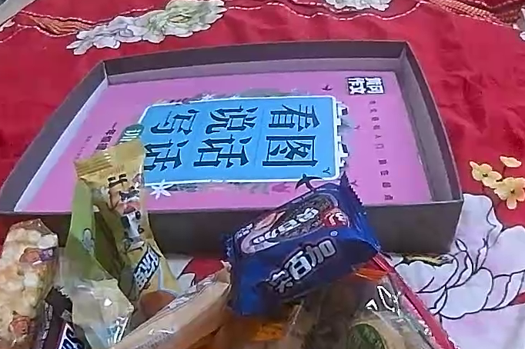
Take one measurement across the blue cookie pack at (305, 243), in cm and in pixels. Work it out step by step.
Real size ≈ 6.9 cm
Opposite edges: (230, 287), (364, 209)
Apparent size = √((364 - 230)² + (287 - 209)²) = 155 px
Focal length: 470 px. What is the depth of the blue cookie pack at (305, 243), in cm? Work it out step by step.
Depth = focal length · real size / apparent size = 470 · 6.9 / 155 = 20.9 cm
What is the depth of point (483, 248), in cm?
26.5
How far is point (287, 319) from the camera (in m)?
0.207
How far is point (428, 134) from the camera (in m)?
0.329
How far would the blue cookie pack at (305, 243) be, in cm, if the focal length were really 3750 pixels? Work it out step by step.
Depth = focal length · real size / apparent size = 3750 · 6.9 / 155 = 166.9 cm
